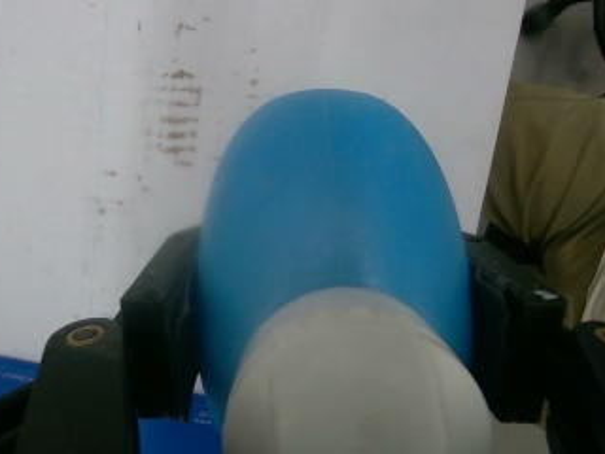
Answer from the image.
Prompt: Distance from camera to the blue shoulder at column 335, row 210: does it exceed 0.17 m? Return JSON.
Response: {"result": false}

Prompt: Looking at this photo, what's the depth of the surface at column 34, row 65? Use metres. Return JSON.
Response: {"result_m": 0.306}

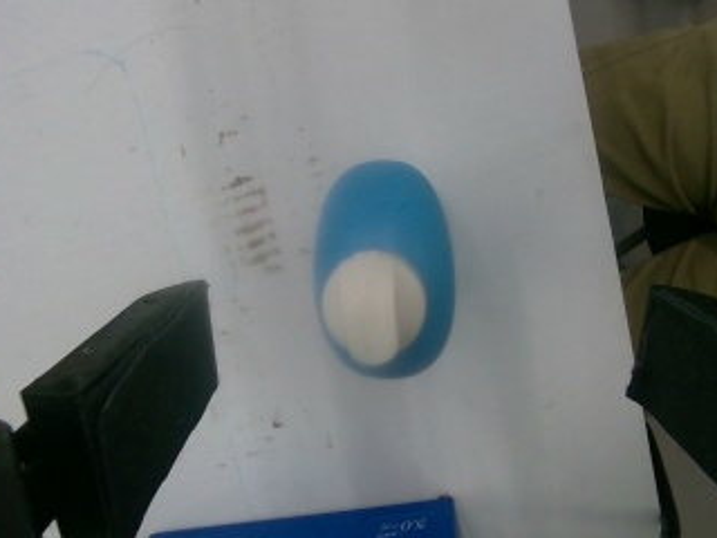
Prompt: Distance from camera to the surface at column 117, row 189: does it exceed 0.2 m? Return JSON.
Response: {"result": true}

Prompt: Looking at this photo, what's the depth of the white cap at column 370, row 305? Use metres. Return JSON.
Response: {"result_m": 0.143}

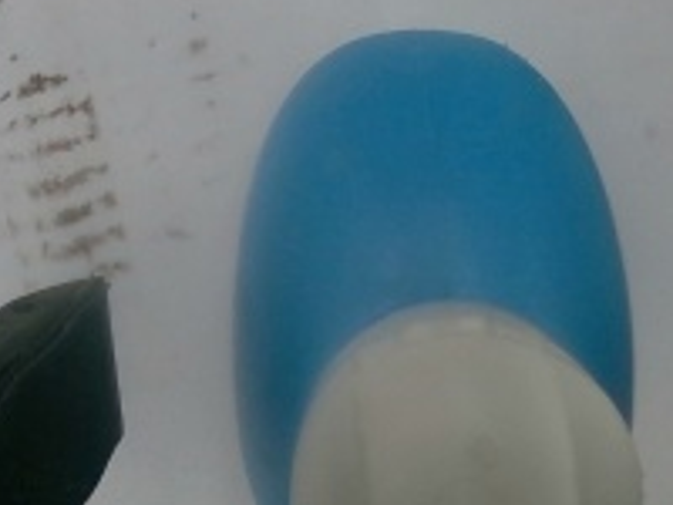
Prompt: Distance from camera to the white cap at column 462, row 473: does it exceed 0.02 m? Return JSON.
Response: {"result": true}

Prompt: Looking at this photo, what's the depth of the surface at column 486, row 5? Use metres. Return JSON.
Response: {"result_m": 0.241}

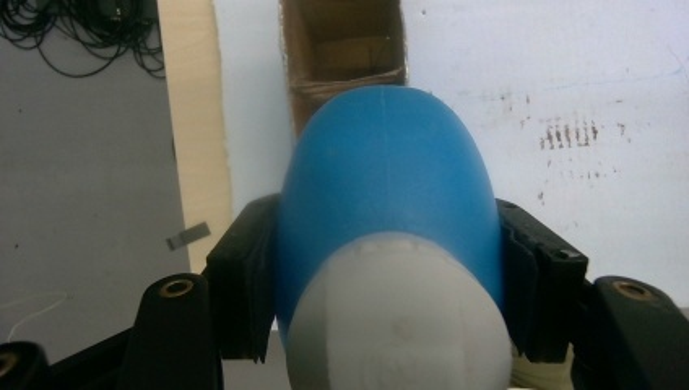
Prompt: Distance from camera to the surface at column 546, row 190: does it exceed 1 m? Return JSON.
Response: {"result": false}

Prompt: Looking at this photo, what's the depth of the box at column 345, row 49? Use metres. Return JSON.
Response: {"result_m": 0.458}

